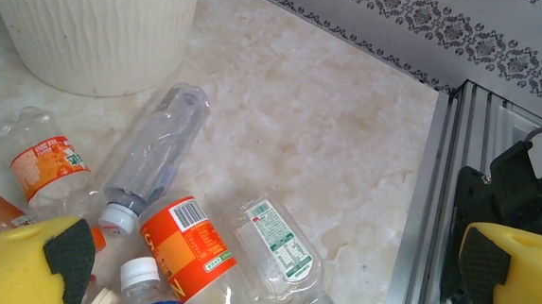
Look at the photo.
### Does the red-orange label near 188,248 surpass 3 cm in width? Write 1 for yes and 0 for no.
1

